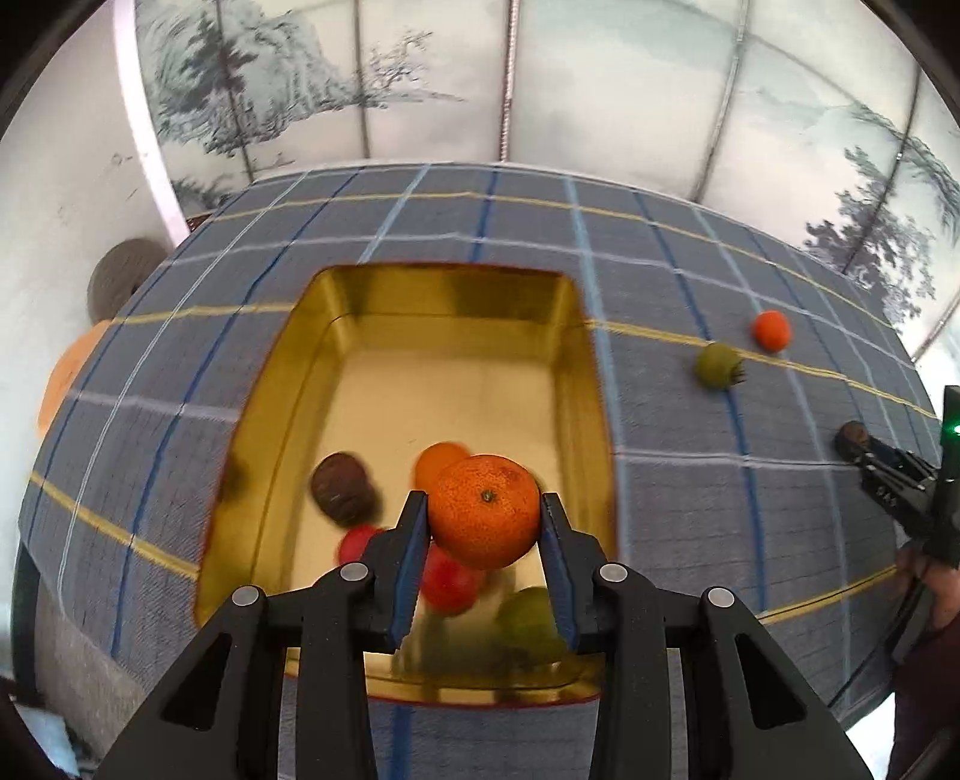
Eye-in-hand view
Tell me the x, y and z of the dimpled orange mandarin as seen from the camera, in millimeters, with x right, y down, z forward.
(1, 30, 103)
